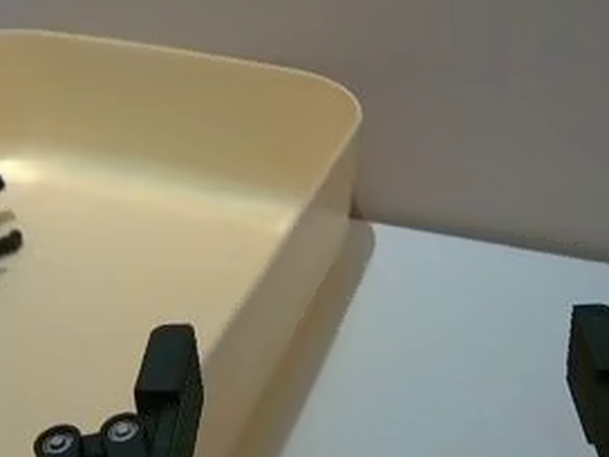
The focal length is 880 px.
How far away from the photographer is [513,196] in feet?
1.522

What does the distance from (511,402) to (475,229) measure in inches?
5.05

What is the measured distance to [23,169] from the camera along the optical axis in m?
0.507

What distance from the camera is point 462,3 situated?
413 mm

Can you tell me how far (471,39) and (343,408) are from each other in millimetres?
187

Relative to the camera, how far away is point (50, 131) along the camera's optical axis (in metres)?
0.503

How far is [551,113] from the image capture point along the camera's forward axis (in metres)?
0.432

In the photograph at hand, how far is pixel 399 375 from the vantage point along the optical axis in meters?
0.384

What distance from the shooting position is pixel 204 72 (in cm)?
45.9

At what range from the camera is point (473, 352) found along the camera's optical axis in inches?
15.65

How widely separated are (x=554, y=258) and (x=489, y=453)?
0.458ft

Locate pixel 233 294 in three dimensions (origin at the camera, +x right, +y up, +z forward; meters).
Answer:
(-0.033, -0.031, 0.430)

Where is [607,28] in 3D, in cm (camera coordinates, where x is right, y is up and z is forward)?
(14.3, 9.4, 39.9)

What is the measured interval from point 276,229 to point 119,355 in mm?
114

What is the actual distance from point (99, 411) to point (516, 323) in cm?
19.0

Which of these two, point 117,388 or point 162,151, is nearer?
point 117,388

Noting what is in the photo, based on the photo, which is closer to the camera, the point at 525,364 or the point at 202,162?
the point at 525,364

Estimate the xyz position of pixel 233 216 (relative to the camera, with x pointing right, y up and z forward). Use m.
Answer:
(-0.037, 0.007, 0.478)

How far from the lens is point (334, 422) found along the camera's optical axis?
0.362 meters
